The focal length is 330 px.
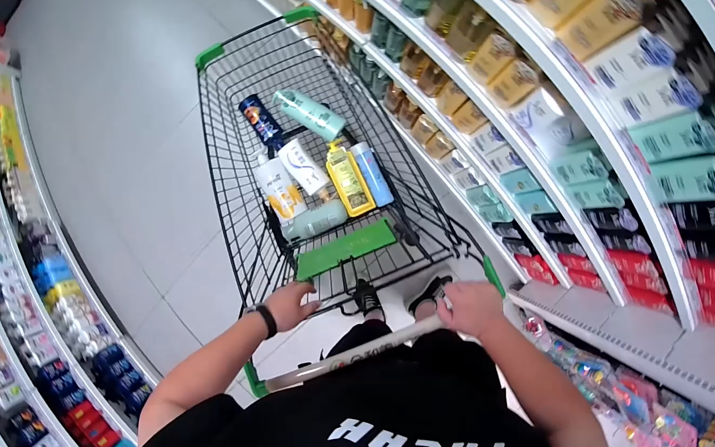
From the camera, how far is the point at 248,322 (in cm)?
50.6

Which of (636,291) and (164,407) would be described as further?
(636,291)

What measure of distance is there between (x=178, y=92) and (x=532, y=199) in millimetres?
1845

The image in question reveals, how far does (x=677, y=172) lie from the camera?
347 mm

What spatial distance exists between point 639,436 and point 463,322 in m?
0.820

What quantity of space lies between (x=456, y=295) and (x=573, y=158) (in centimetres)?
44.3

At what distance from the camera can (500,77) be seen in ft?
2.140

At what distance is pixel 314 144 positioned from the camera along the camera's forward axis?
3.436ft

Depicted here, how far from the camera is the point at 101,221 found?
1577 millimetres

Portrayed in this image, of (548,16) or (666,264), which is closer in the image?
(548,16)

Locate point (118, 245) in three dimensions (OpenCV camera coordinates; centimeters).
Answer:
(-141.9, 10.1, 156.4)

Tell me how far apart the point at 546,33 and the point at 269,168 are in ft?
2.790

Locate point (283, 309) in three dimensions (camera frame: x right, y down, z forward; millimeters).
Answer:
(-133, 150, 561)

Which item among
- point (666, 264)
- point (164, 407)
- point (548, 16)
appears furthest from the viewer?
point (666, 264)

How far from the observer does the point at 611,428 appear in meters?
0.732

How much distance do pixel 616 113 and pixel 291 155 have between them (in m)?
0.877

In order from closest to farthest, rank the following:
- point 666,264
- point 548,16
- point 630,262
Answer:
1. point 548,16
2. point 666,264
3. point 630,262

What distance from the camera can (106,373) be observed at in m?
1.159

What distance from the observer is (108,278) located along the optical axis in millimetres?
1560

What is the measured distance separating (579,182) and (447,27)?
48.4cm

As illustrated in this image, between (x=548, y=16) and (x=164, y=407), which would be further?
(x=548, y=16)

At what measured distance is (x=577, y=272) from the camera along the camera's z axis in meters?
0.979

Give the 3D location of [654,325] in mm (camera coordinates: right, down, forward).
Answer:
(798, 260, 580)
